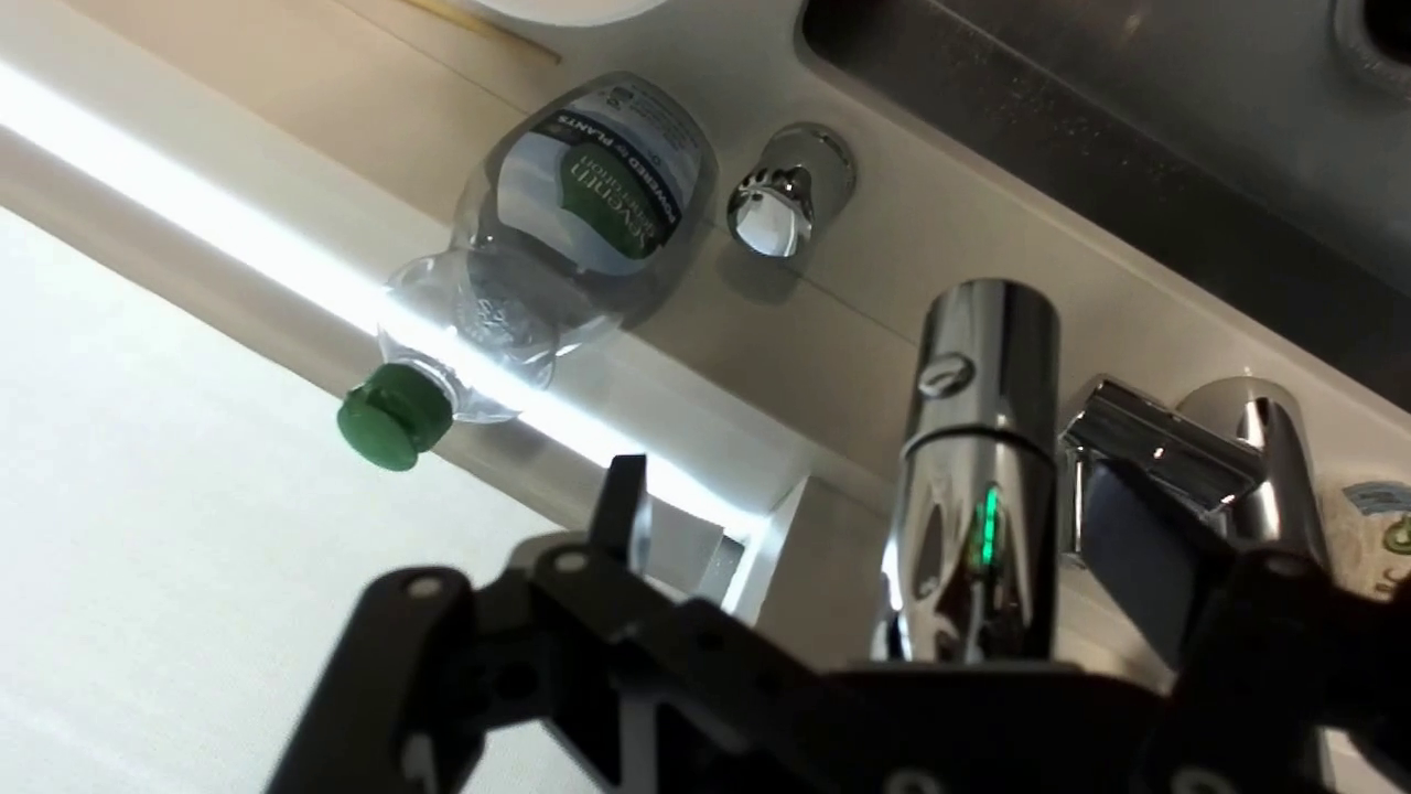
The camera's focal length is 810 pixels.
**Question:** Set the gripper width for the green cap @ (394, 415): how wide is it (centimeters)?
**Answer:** I'd say 3.1 centimeters.

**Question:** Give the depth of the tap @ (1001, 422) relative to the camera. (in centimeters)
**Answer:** Maybe 15.3 centimeters.

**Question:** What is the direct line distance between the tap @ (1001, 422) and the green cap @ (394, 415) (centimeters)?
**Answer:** Looks like 18.0 centimeters.

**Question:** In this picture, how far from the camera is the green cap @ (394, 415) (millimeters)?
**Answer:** Somewhere near 249 millimeters.

